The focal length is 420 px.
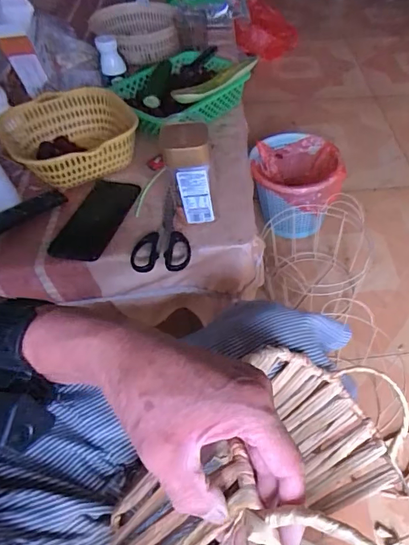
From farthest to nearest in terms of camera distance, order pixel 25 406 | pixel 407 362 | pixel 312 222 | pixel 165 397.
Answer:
pixel 312 222, pixel 407 362, pixel 25 406, pixel 165 397

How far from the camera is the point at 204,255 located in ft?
2.055

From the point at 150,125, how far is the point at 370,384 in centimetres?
69.4

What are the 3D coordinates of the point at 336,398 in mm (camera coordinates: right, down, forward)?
(157, 145, 465)

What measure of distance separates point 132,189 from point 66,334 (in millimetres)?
477

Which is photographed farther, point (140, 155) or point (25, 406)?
point (140, 155)

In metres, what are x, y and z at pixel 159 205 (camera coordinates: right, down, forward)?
(-0.060, -0.108, 0.693)

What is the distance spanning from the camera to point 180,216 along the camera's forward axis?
660 millimetres

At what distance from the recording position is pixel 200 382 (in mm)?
255

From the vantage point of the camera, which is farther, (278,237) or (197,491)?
(278,237)

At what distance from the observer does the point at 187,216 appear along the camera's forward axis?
63.2cm

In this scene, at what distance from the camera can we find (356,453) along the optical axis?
0.456m

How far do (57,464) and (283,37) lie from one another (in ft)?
6.243

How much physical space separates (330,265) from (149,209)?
590 mm

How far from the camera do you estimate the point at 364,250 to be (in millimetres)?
1067

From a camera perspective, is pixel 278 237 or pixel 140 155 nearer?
pixel 140 155

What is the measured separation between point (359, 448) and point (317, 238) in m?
0.748

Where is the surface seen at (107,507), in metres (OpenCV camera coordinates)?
(-0.073, 0.199, 0.390)

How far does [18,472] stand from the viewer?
39.7cm

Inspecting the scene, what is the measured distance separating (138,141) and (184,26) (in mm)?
360

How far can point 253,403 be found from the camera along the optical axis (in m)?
0.245

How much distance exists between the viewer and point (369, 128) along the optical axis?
4.687 ft

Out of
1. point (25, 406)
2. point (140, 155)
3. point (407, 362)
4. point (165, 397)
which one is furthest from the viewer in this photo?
point (407, 362)
